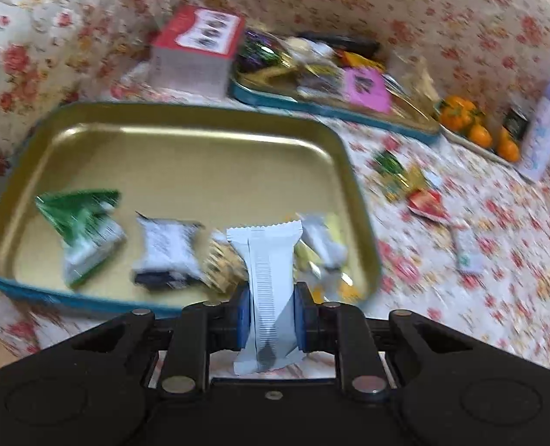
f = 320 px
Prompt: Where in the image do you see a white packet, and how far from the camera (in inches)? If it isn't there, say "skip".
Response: x=270, y=278, 5.6 inches

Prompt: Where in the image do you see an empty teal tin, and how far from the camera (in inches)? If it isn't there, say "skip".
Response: skip

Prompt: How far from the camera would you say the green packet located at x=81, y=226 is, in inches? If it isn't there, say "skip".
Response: Roughly 7.9 inches.

